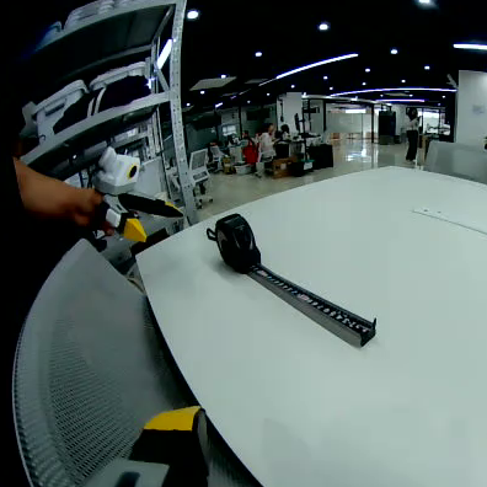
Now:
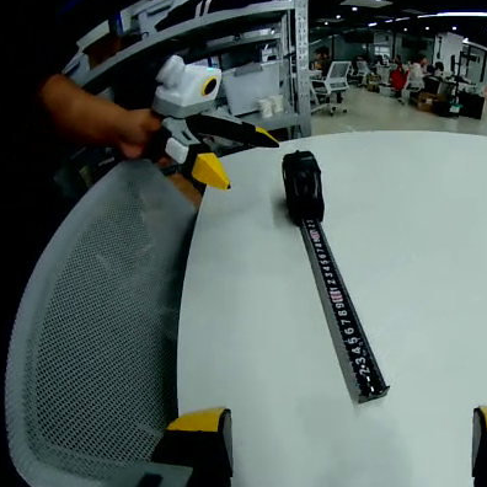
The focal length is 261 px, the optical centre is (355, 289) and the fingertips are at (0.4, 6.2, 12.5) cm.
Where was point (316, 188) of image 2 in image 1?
[251, 239]
